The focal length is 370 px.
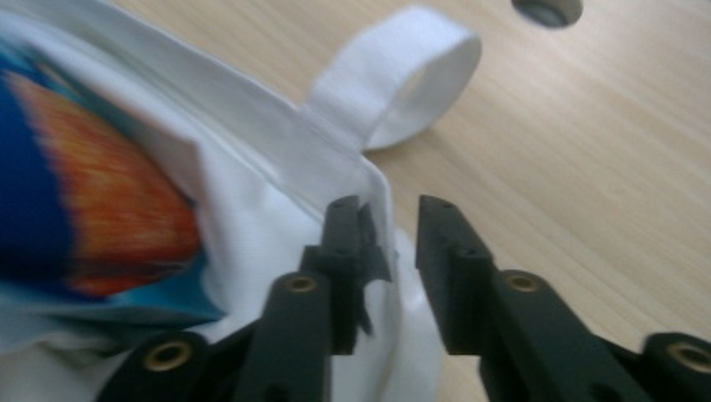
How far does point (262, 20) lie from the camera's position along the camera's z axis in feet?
0.850

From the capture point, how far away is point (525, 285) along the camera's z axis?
7.3 centimetres

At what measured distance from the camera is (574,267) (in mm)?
204

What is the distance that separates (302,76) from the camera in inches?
9.57

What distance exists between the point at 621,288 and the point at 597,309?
0.019 meters

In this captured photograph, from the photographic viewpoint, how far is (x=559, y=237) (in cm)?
21.0

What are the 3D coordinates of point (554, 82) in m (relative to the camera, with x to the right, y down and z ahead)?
(0.136, -0.081, 0.248)

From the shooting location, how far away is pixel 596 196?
21.9 cm

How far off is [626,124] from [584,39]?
0.073 metres

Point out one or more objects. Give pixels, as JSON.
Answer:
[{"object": "blue pouch", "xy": [76, 208]}]

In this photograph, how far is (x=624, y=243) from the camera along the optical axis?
208 millimetres

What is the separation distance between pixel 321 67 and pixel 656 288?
23.9 cm

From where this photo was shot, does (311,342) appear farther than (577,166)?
No

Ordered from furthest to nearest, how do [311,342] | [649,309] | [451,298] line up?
[649,309], [451,298], [311,342]

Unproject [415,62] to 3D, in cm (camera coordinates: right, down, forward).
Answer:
(2.2, -5.0, 13.3)

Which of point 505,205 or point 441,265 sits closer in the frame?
point 441,265

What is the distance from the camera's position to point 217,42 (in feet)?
0.822

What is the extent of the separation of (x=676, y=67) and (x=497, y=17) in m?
0.128
